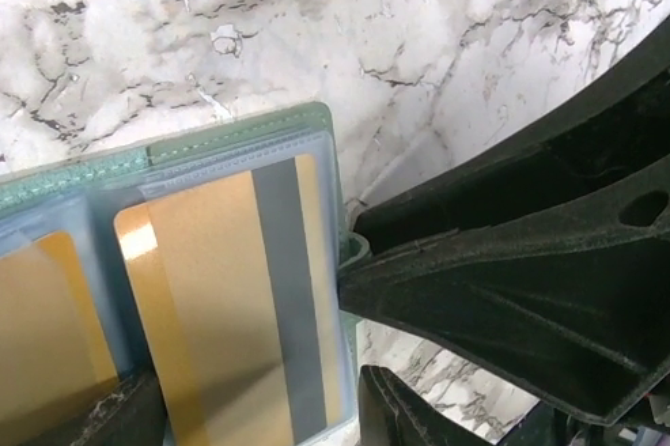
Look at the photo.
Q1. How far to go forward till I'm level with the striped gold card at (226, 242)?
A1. Roughly 21 mm

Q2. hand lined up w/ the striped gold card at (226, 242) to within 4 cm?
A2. Yes

